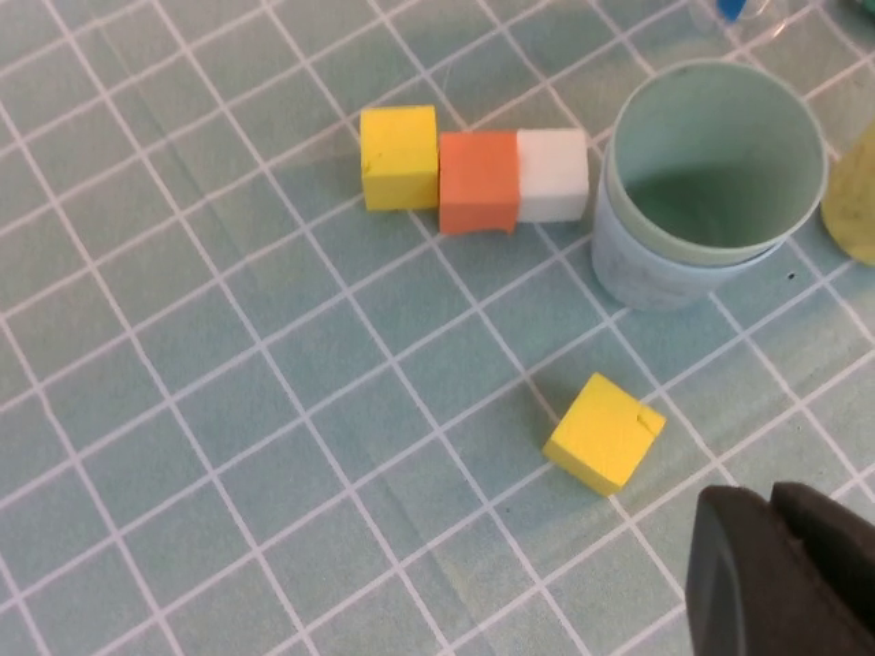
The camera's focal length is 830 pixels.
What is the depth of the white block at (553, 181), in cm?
38.8
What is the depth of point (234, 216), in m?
0.415
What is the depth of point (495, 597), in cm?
35.8
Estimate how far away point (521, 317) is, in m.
0.394
